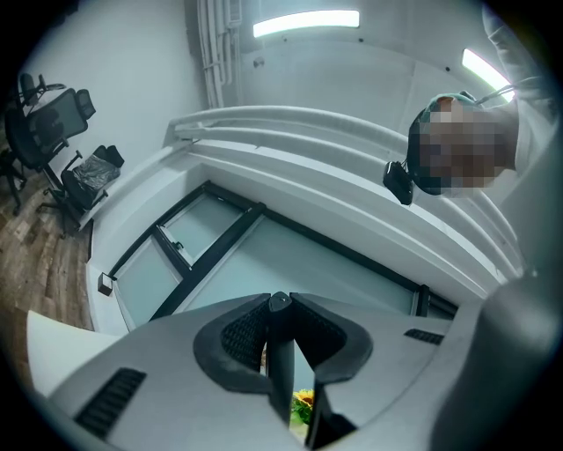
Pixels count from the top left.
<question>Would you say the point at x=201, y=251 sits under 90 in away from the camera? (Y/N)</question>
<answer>Y</answer>
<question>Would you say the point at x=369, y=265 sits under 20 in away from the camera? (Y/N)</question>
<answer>N</answer>
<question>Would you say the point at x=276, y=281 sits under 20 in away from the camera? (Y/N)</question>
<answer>N</answer>
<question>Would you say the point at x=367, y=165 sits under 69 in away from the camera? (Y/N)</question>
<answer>Y</answer>
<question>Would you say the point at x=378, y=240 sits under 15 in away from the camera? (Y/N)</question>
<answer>N</answer>
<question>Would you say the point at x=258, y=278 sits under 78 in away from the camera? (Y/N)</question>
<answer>Y</answer>
